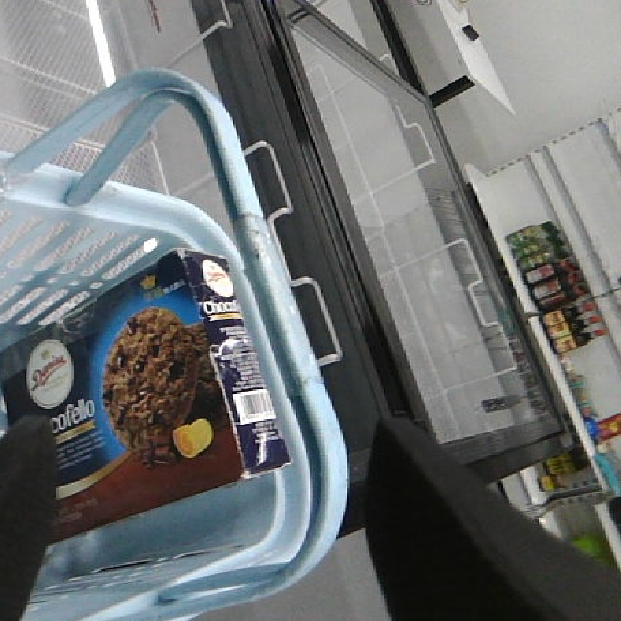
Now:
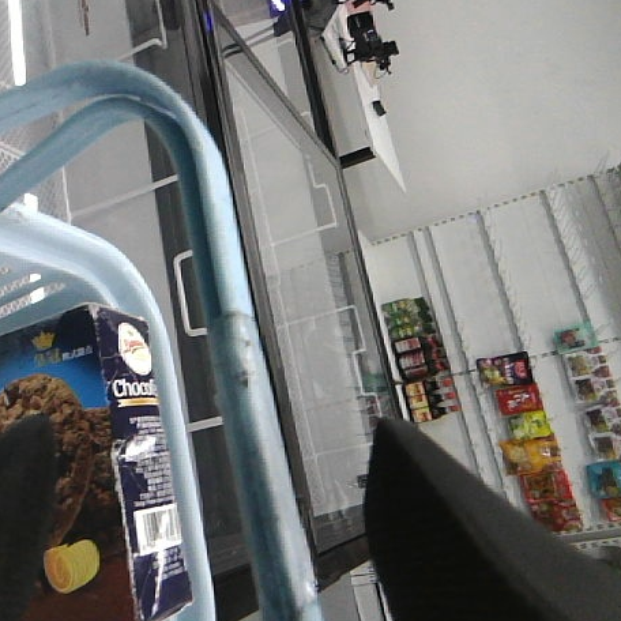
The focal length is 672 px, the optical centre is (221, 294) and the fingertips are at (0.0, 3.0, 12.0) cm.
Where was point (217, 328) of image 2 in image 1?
[236, 226]
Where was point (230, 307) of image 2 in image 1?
[243, 211]
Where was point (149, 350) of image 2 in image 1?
[229, 279]
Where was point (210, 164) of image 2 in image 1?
[220, 122]
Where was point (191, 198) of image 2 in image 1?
[212, 150]
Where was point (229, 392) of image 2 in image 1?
[252, 262]
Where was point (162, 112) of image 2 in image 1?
[190, 92]
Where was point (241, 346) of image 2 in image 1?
[253, 234]
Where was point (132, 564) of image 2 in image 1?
[236, 430]
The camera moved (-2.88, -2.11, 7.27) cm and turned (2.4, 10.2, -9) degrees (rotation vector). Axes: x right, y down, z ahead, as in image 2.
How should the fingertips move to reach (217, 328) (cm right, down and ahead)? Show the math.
Match in image 1: (236, 226)
Lens distortion: small
Corrected for the turn = (236, 226) rotated by (-2.4, -10.2, 9) degrees = (125, 247)
Disparity in x = 125 − 217 = -92 px
Pixels from centre = 125 − 221 = -96 px
Depth = (focal length × move right − pixels from centre × move ahead) ÷ disparity = (672 × (-2.88) − (-96) × 7.27) ÷ (-92) = (-1935.36 − (-697.92)) ÷ (-92) = -1237.44 ÷ (-92) = 13.5 cm
Right of the camera = (x − centre x) × depth ÷ focal length = (217 − 221) × 13.5 ÷ 672 = -0.1 cm
Down from the camera = (y − centre y) × depth ÷ focal length = (328 − 294) × 13.5 ÷ 672 = 0.7 cm
From the fingertips = (right, down, depth) − fingertips = (-0.1, 0.7, 13.5) − (0.0, 3.0, 12.0) = (-0.1, -2.3, 1.5) cm
Between the fingers? no
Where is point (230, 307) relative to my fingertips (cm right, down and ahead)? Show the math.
Match in image 1: (243, 211)
Lens distortion: small
Corrected for the turn = (243, 211) rotated by (-2.4, -10.2, 9) degrees = (134, 234)
Disparity in x = 134 − 230 = -96 px
Pixels from centre = 134 − 221 = -87 px
Depth = (focal length × move right − pixels from centre × move ahead) ÷ disparity = (672 × (-2.88) − (-87) × 7.27) ÷ (-96) = (-1935.36 − (-632.49)) ÷ (-96) = -1302.87 ÷ (-96) = 13.6 cm
Right of the camera = (x − centre x) × depth ÷ focal length = (230 − 221) × 13.6 ÷ 672 = 0.2 cm
Down from the camera = (y − centre y) × depth ÷ focal length = (307 − 294) × 13.6 ÷ 672 = 0.3 cm
From the fingertips = (right, down, depth) − fingertips = (0.2, 0.3, 13.6) − (0.0, 3.0, 12.0) = (0.2, -2.7, 1.6) cm
Between the fingers? no
